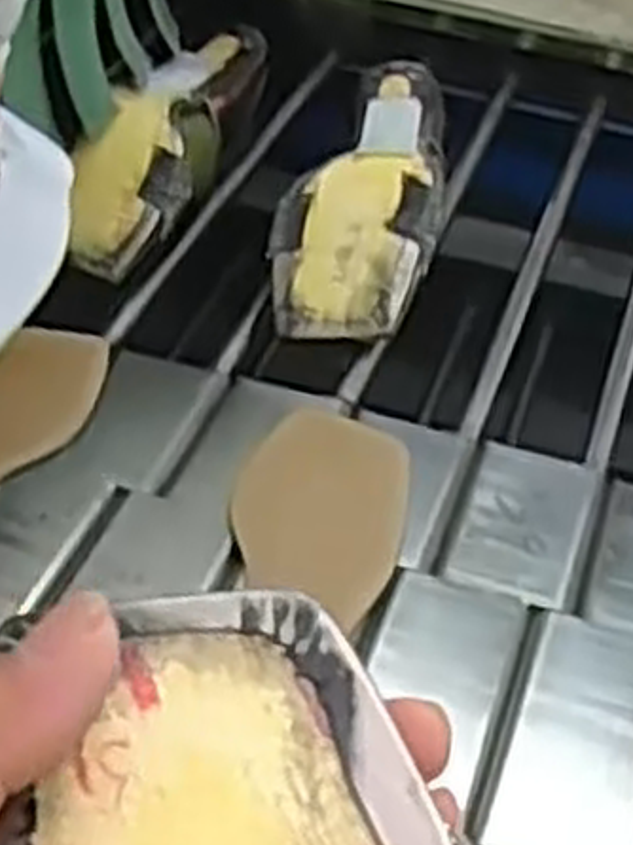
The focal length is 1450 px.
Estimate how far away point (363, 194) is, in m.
0.78
